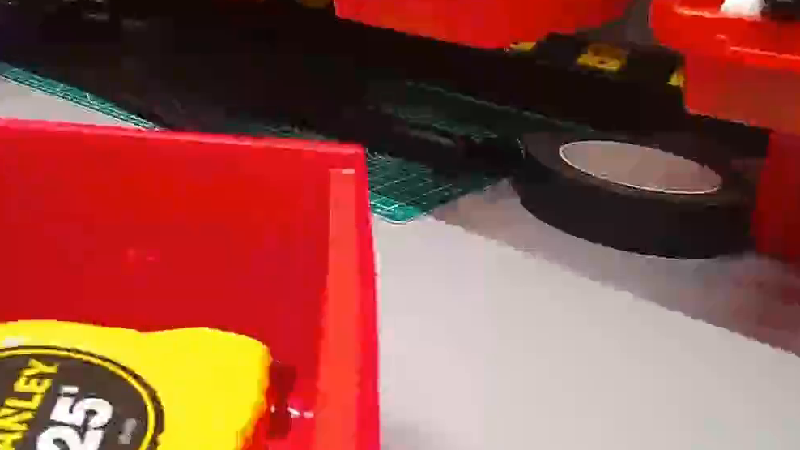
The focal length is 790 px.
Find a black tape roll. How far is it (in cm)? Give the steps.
Position in the image: (647, 195)
Edge pixels: (517, 194), (752, 196)
Size in pixels = sqrt((752 - 517)**2 + (196 - 194)**2) = 235 px
Actual size ~ 10.7 cm
Depth = focal length * actual size / size in pixels = 790 * 10.7 / 235 = 36.0 cm
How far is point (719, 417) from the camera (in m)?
0.23
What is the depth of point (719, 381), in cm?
25.1
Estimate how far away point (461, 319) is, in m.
0.28
